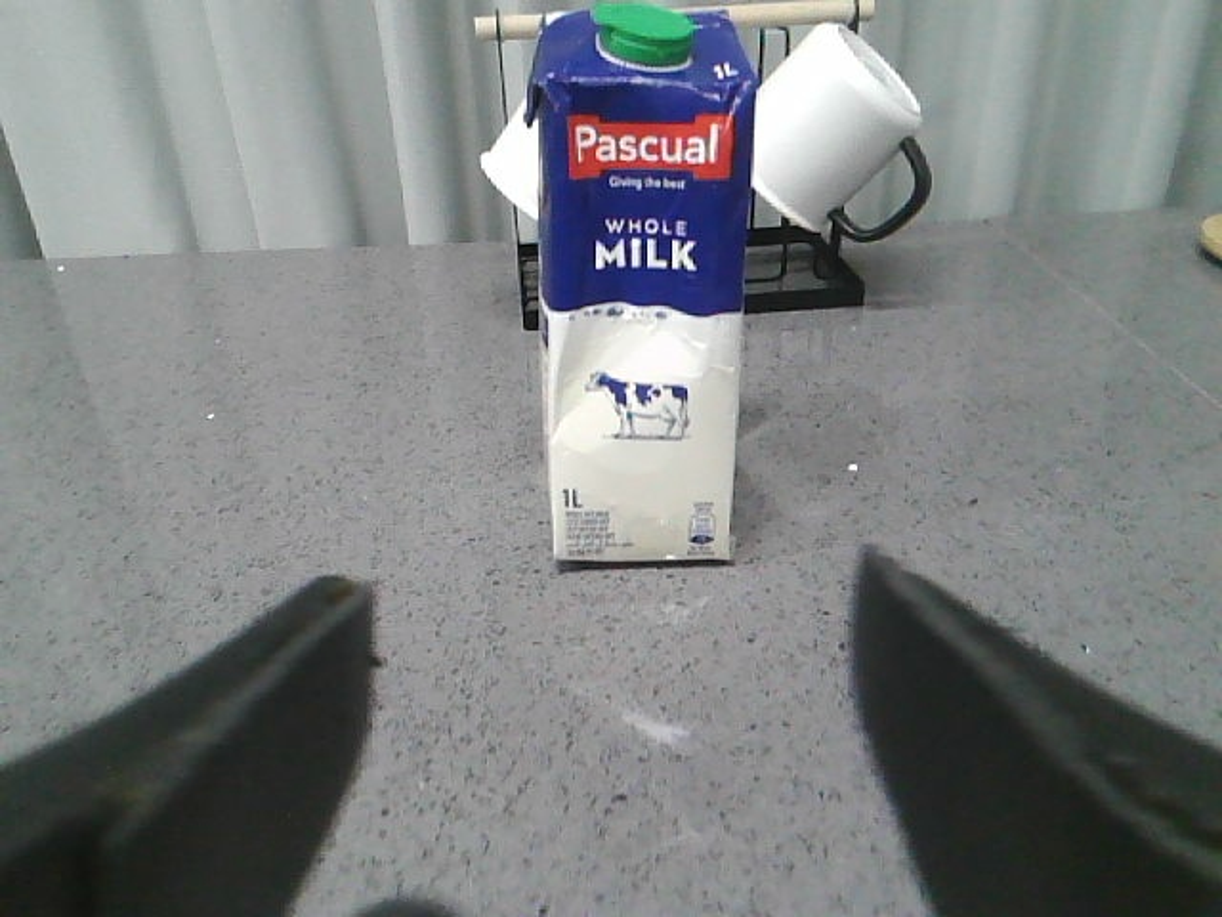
<question>Before the grasp: does the milk at (646,144) fit within a 4.4cm grip aperture? Return a boolean.</question>
<answer>False</answer>
<question>Determine the length of the milk at (646,144). (Unit: cm) No need to be exact.</question>
<answer>19cm.</answer>
<question>Give me the range from the camera to the milk at (646,144). (Unit: cm) No need to be exact.</question>
<answer>31cm.</answer>
<question>Compute the depth of the cup at (837,113) in camera coordinates. (Unit: cm) No need to be exact.</question>
<answer>53cm.</answer>
